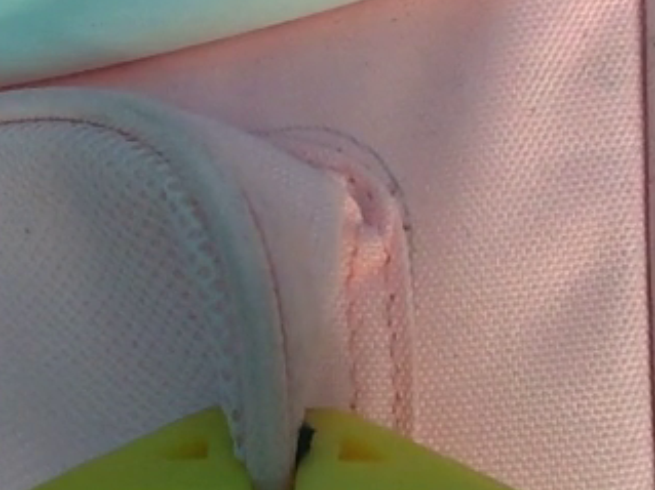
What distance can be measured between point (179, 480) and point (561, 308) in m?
0.06

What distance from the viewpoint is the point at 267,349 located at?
0.09 meters

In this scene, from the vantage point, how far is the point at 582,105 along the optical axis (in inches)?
4.58

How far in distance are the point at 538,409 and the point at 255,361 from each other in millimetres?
47

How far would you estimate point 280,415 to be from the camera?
0.279ft

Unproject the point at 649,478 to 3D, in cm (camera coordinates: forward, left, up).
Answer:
(11.6, -4.4, -3.1)

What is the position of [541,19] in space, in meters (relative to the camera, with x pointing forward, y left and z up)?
(0.116, -0.031, 0.033)

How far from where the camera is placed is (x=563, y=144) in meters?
0.12

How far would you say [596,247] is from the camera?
0.376 feet

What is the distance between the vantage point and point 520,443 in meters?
0.12

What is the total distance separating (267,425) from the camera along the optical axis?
8.5 centimetres

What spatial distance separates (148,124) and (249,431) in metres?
0.04

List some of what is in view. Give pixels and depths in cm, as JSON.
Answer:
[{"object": "student bag", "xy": [532, 78], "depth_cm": 11.6}]

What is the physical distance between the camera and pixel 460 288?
11.3cm
